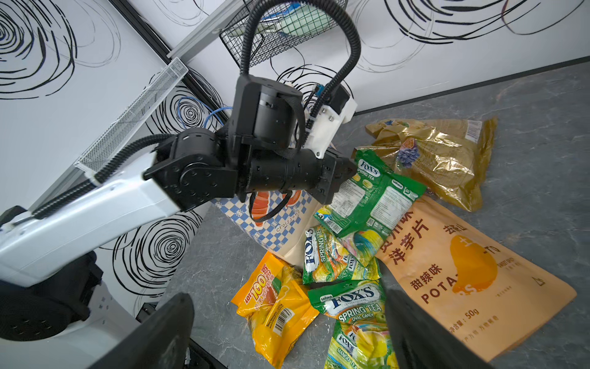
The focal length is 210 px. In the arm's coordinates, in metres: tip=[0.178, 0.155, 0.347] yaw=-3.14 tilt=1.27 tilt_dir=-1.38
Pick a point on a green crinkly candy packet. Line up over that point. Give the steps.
Green crinkly candy packet: at (379, 194)
Going straight down, the gripper lands at: (404, 360)
Error right in the image ≈ 0.050 m, after correcting for the viewing angle (in raw pixels, the point is left of the landing spot)
Error up in the image ≈ 0.221 m
Image right, in the arm's axes = (cos(yaw), sin(yaw)) = (cos(-3.14), sin(-3.14)) = (-1.000, -0.002)
Image up, in the arm's axes = (-sin(yaw), cos(yaw)) = (0.002, -1.000)
Move = error right × image right + error up × image up = 0.050 × (-1.000, -0.002) + 0.221 × (0.002, -1.000) = (-0.050, -0.221) m
Target = tip + move = (0.178, 0.155) + (-0.050, -0.221) = (0.128, -0.066) m
Length of the move = √((-0.050)² + (-0.221)²) = 0.227 m
Lined up before moving (within 0.02 m)? 0.227 ≥ 0.02, so no
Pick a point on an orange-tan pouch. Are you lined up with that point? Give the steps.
Orange-tan pouch: at (462, 271)
Going straight down, the gripper lands at: (404, 360)
Error right in the image ≈ 0.117 m
Error up in the image ≈ 0.087 m
Image right, in the arm's axes = (cos(yaw), sin(yaw)) = (cos(-3.14), sin(-3.14)) = (-1.000, -0.002)
Image up, in the arm's axes = (-sin(yaw), cos(yaw)) = (0.002, -1.000)
Move = error right × image right + error up × image up = 0.117 × (-1.000, -0.002) + 0.087 × (0.002, -1.000) = (-0.117, -0.087) m
Target = tip + move = (0.178, 0.155) + (-0.117, -0.087) = (0.061, 0.068) m
Length of the move = √((-0.117)² + (-0.087)²) = 0.146 m
Lined up (within 0.02 m)? 0.146 ≥ 0.02, so no
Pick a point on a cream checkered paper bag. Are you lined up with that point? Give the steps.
Cream checkered paper bag: at (271, 236)
Going straight down, the gripper lands at: (404, 360)
Error right in the image ≈ -0.155 m
Error up in the image ≈ 0.174 m
Image right, in the arm's axes = (cos(yaw), sin(yaw)) = (cos(-3.14), sin(-3.14)) = (-1.000, -0.002)
Image up, in the arm's axes = (-sin(yaw), cos(yaw)) = (0.002, -1.000)
Move = error right × image right + error up × image up = -0.155 × (-1.000, -0.002) + 0.174 × (0.002, -1.000) = (0.155, -0.174) m
Target = tip + move = (0.178, 0.155) + (0.155, -0.174) = (0.333, -0.019) m
Length of the move = √(0.155² + (-0.174)²) = 0.233 m
Lined up (within 0.02 m)? 0.233 ≥ 0.02, so no
